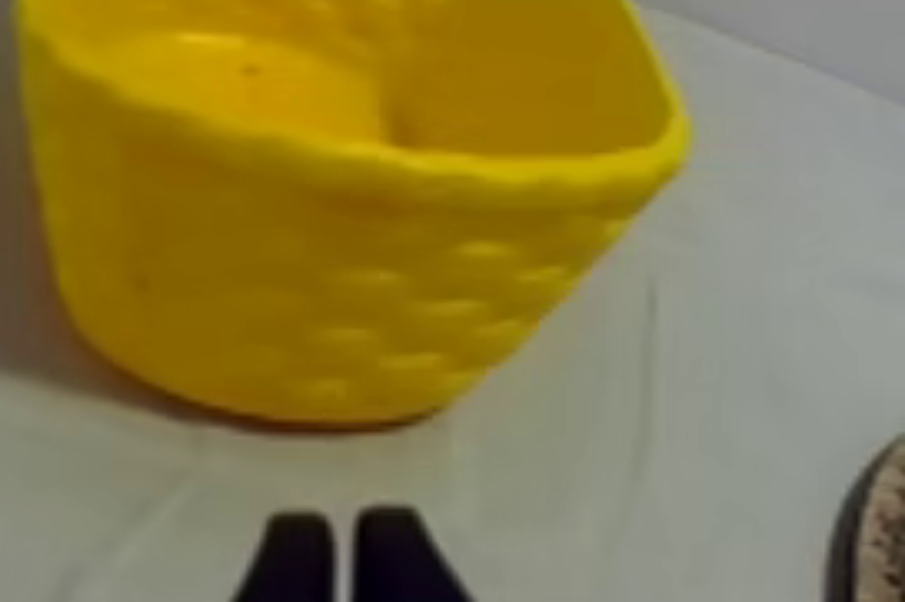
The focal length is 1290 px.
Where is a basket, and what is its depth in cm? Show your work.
Position in the image: (341, 224)
Opposite edges: (18, 44), (661, 189)
Size in pixels = sqrt((661 - 18)**2 + (189 - 44)**2) = 659 px
Actual size ~ 17.7 cm
Depth = focal length * actual size / size in pixels = 1290 * 17.7 / 659 = 34.6 cm
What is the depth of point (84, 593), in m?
0.334
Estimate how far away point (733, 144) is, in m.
0.637
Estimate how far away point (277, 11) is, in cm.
53.7
